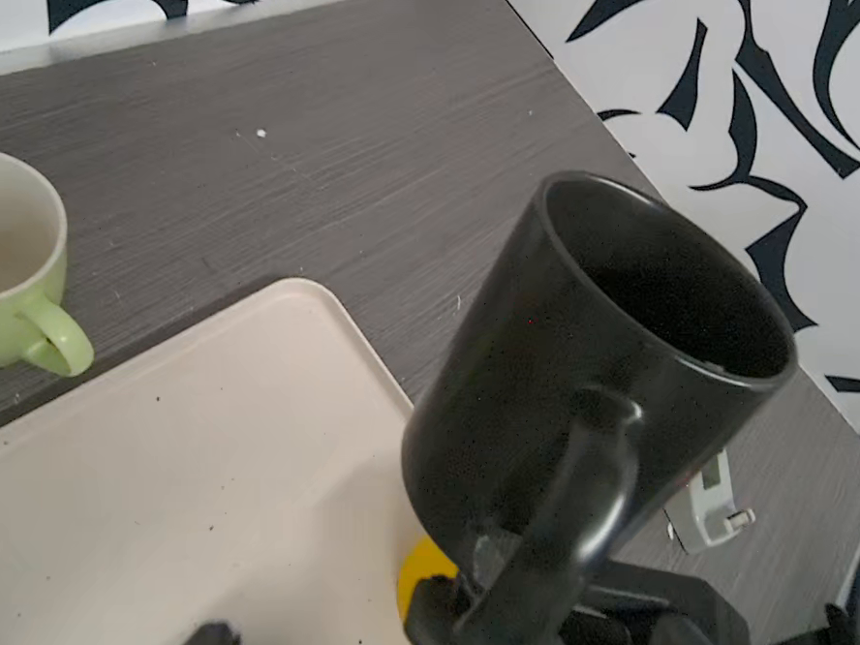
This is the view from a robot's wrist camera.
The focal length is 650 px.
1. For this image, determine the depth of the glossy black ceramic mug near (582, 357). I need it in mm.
154 mm.
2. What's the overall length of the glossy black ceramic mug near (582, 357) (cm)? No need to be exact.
12 cm.
